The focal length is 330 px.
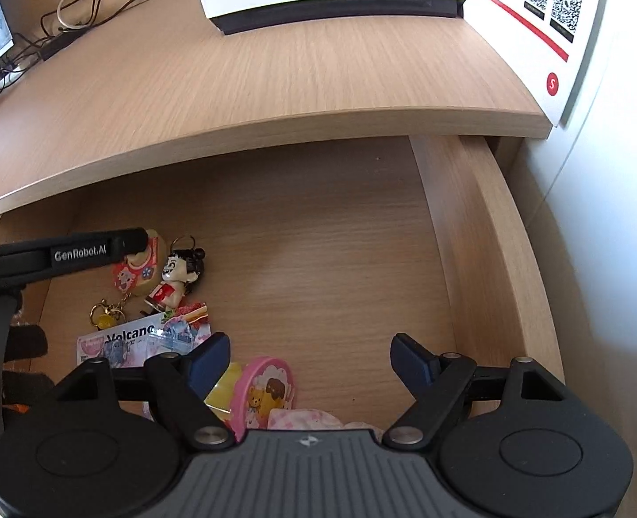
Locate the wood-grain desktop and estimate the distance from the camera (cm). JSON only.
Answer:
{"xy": [226, 63], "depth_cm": 19.1}

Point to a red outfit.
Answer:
(163, 296)

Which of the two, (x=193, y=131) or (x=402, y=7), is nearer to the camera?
(x=193, y=131)

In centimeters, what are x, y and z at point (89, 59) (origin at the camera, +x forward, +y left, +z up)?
(29.0, 29.4, 26.0)

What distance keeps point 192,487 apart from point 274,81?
189mm

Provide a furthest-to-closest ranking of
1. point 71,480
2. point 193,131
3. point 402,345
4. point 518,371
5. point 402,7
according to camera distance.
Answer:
point 402,7 → point 193,131 → point 402,345 → point 518,371 → point 71,480

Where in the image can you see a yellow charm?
(106, 313)

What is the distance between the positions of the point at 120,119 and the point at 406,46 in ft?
0.644

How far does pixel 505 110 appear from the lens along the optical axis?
14.0 centimetres

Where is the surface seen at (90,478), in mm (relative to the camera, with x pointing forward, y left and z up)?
(36, 38, -37)

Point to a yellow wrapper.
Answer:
(224, 388)

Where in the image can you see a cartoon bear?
[266, 393]

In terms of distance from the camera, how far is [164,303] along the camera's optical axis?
0.740 feet

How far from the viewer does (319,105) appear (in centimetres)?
15.2

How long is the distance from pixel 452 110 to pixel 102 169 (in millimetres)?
201

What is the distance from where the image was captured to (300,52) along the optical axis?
0.186m

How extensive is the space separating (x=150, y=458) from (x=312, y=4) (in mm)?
281

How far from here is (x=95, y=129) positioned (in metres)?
0.178

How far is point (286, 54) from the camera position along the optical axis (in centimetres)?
18.6

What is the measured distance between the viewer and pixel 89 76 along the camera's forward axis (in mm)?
247

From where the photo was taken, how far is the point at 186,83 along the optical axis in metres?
0.185

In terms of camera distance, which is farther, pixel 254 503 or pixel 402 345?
pixel 402 345
